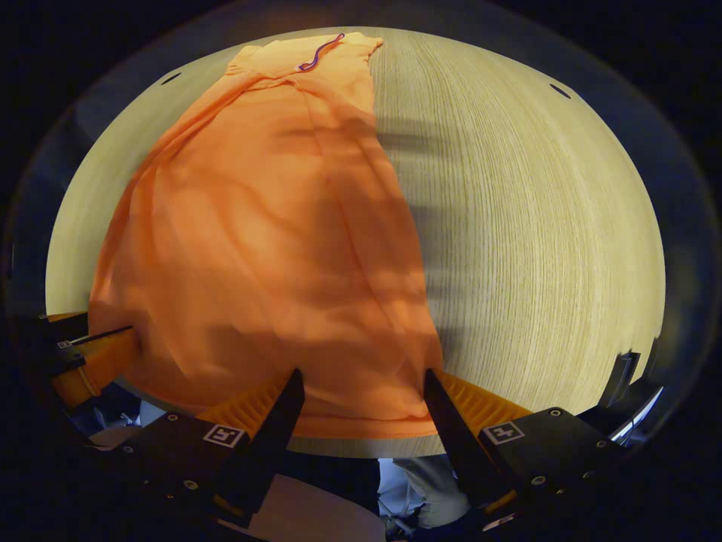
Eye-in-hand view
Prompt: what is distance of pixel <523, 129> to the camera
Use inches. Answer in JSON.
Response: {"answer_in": 6.8}

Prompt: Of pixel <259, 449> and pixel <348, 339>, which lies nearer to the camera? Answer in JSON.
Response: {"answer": "pixel <259, 449>"}

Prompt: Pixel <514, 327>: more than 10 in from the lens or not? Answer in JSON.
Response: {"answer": false}

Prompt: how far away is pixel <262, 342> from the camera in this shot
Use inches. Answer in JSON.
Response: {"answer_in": 5.7}

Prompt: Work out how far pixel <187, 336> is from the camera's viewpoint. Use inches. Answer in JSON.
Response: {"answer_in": 5.6}

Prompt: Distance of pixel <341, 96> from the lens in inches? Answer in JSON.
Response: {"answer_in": 6.5}

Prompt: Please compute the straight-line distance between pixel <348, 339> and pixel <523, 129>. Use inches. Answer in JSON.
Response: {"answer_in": 11.4}

